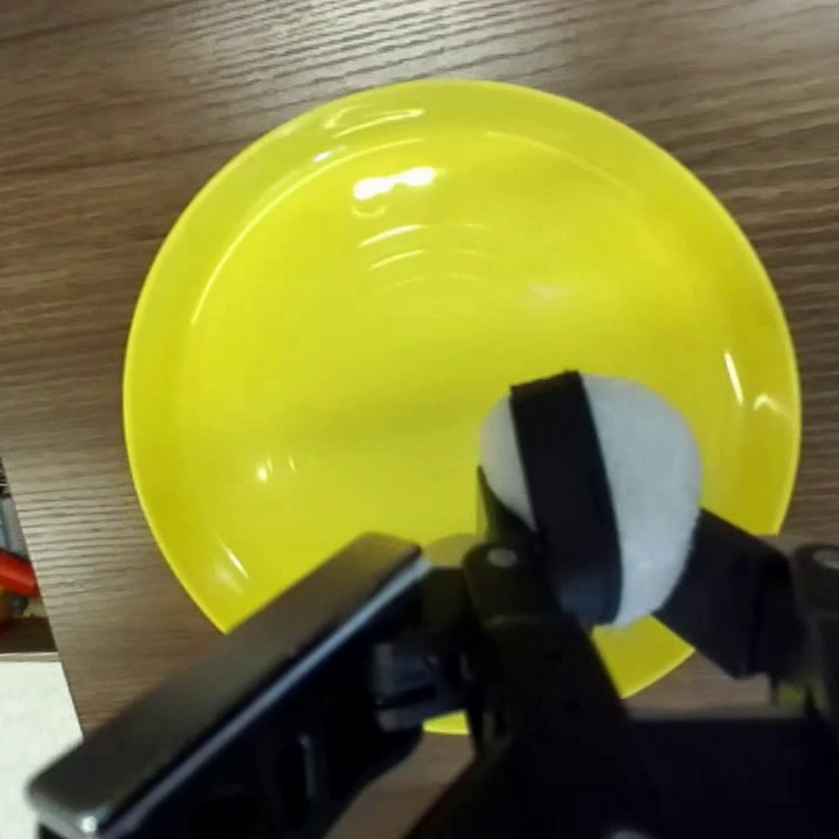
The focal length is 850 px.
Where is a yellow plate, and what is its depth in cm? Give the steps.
Position in the image: (338, 351)
Opposite edges: (122, 391), (767, 277)
Size in the image = sqrt((767 - 122)**2 + (391 - 277)**2) = 655 px
Actual size ~ 18.5 cm
Depth = focal length * actual size / size in the image = 850 * 18.5 / 655 = 24.0 cm
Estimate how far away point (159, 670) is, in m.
0.309
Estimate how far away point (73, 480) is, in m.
0.291
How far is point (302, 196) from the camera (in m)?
0.251
